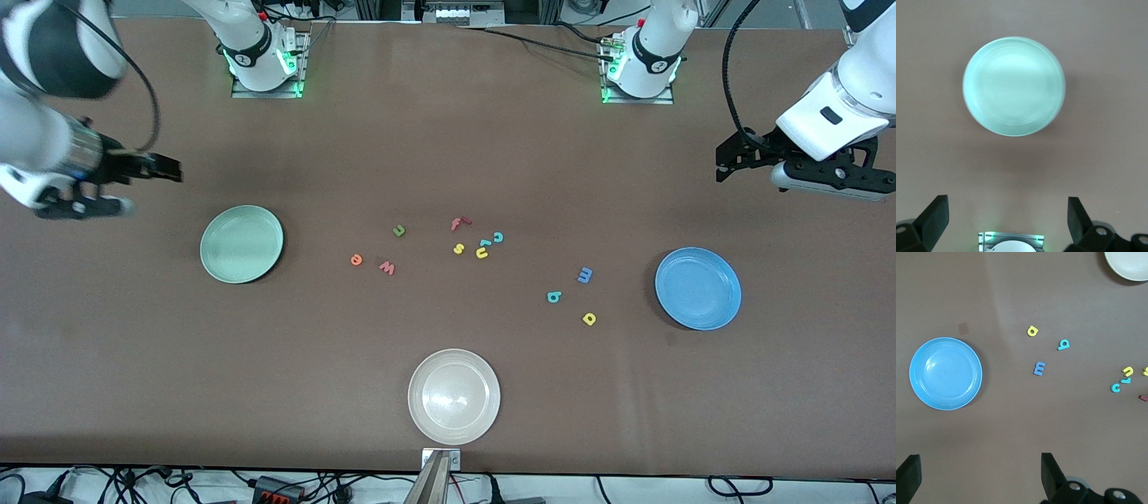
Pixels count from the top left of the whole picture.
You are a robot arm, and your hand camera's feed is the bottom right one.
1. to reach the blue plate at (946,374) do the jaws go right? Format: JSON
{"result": false}
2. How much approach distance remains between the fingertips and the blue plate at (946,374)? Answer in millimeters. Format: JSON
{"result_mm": 409}
